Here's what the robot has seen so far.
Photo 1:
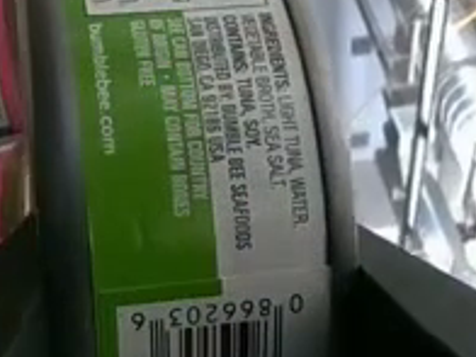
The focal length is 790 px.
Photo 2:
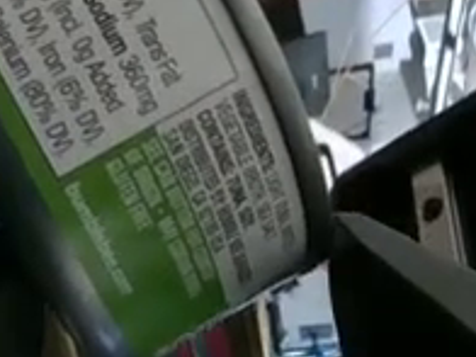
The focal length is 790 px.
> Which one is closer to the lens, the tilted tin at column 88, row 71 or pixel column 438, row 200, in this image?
Looks like the tilted tin at column 88, row 71.
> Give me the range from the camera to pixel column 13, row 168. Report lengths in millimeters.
Its depth is about 81 mm.
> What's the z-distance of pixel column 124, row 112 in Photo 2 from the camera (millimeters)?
Approximately 83 mm.
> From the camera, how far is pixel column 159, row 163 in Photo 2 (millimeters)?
The camera is 86 mm from pixel column 159, row 163 in Photo 2.
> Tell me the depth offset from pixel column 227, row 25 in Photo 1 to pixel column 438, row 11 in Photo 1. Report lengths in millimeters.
Something like 4543 mm.
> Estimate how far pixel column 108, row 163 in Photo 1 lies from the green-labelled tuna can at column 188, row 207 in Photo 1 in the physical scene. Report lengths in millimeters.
10 mm or so.
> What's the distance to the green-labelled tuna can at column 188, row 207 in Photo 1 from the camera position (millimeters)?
Somewhere near 85 mm.
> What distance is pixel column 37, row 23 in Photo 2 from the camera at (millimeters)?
80 mm, roughly.
